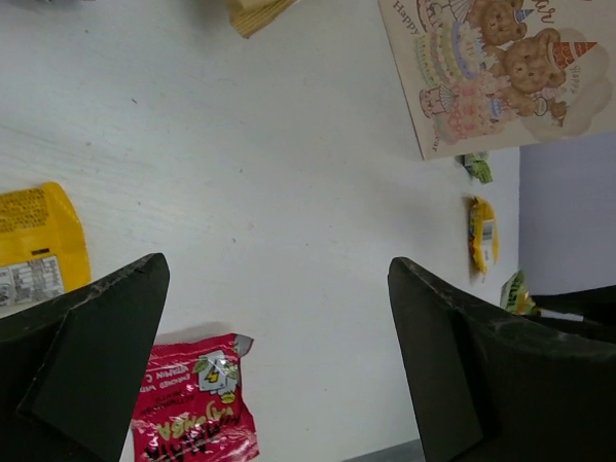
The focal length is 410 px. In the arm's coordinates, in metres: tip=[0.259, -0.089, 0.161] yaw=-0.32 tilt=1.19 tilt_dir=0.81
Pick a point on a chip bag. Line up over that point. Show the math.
Chip bag: pixel (191, 415)
Going straight down, the gripper lands at: (113, 264)
Offset right in the image ≈ 0.055 m
Offset up in the image ≈ -0.104 m
Image right, in the arm's axes = (cos(yaw), sin(yaw)) = (cos(-0.32), sin(-0.32)) = (0.949, -0.315)
Image up, in the arm's axes = (-sin(yaw), cos(yaw)) = (0.315, 0.949)
Move = offset right * image right + offset up * image up = 0.055 * (0.949, -0.315) + (-0.104) * (0.315, 0.949) = (0.019, -0.116) m
Target = tip + move = (0.259, -0.089) + (0.019, -0.116) = (0.278, -0.205) m
Distance to move = sqrt(0.019^2 + (-0.116)^2) = 0.118 m
Already lined up (within 0.02 m)? 0.118 >= 0.02, so no
